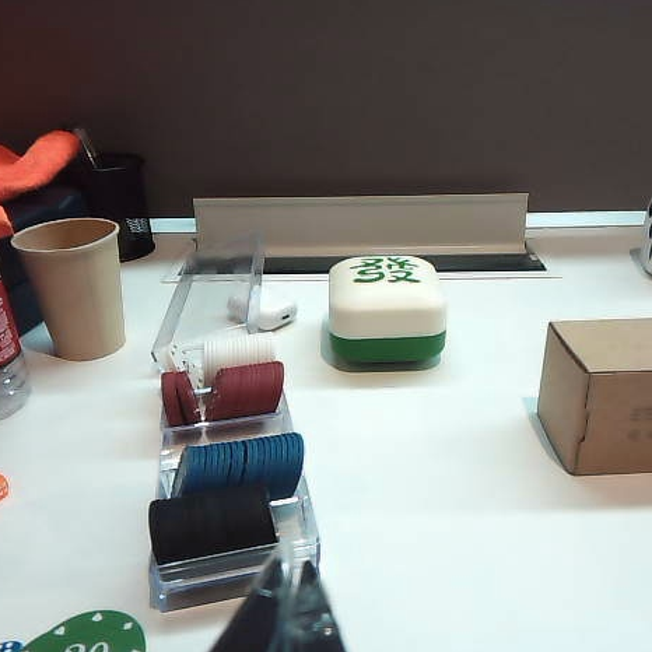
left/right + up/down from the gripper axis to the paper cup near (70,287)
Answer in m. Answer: 0.198 m to the left, 0.117 m down
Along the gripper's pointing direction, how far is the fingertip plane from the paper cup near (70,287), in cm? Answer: ~35.4 cm
